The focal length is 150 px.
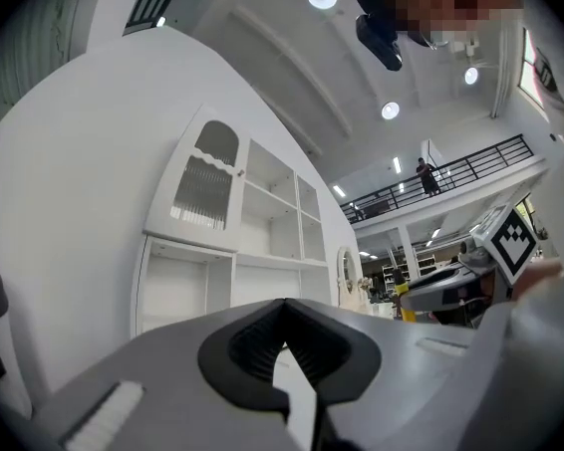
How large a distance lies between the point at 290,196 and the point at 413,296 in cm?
88.6

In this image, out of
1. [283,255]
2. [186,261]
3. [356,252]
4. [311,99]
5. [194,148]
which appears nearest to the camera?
[194,148]

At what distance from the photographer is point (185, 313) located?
1.664ft

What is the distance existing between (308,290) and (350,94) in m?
5.652

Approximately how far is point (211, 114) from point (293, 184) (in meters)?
0.626

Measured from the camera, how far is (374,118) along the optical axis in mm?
4061

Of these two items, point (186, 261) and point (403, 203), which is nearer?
point (186, 261)

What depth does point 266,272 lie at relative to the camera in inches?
35.36

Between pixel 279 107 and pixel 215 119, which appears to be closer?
pixel 215 119

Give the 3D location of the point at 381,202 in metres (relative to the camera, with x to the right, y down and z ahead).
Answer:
(3.187, -0.748, 4.280)

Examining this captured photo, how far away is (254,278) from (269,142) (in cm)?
128.4

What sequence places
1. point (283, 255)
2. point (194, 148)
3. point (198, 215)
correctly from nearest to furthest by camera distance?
point (198, 215) → point (194, 148) → point (283, 255)

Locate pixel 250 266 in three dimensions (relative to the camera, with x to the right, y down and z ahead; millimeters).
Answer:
(-179, 232, 827)

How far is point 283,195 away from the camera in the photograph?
3.354ft

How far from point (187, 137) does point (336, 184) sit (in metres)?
6.019

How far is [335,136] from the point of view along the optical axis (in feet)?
16.306

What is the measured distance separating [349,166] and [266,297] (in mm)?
5783

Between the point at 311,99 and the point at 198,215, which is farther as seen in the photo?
the point at 311,99

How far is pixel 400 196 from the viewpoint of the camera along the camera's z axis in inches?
154.22

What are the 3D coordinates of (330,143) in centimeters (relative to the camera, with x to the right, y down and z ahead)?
(185.6, -318.0, 525.4)

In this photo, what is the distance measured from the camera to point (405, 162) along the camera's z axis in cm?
433.7

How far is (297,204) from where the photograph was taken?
91.7cm

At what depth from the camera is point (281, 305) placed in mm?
99
